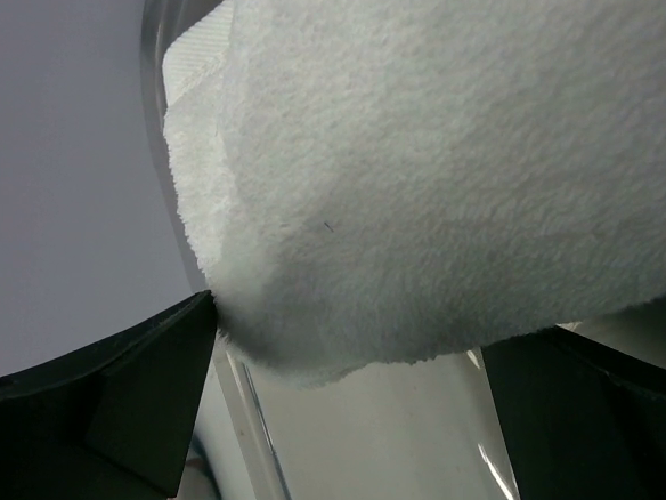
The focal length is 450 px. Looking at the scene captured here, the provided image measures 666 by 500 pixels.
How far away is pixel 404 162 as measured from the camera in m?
0.07

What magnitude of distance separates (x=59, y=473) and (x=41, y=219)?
189 millimetres

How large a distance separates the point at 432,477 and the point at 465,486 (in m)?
0.02

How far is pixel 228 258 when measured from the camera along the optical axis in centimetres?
11.9

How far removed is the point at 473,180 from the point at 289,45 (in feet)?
0.12

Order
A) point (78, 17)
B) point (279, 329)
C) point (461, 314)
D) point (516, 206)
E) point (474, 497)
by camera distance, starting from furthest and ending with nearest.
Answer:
point (474, 497) > point (78, 17) > point (279, 329) > point (461, 314) > point (516, 206)

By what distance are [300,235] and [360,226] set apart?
0.02 m

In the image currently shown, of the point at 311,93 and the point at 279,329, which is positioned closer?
the point at 311,93

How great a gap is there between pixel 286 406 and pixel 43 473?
0.12 meters

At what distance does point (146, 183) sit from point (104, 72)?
0.07 meters

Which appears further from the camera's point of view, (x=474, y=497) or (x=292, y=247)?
(x=474, y=497)

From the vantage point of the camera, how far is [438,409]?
8.34 inches

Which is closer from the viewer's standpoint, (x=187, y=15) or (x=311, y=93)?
(x=311, y=93)

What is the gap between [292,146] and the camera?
3.17 inches

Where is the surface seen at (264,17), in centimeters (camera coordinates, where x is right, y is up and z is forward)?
(-1.2, 4.0, 7.7)

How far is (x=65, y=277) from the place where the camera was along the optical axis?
0.900 feet

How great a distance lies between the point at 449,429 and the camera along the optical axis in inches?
8.18

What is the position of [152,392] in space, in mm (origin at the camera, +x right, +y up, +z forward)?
(-41, -32, 103)

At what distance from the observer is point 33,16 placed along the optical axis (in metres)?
0.14

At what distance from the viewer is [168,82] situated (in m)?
0.15

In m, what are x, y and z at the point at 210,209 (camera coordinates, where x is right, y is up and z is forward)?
(-0.037, 0.012, 0.136)

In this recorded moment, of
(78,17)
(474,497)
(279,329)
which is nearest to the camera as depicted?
(279,329)

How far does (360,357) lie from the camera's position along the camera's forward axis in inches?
3.96
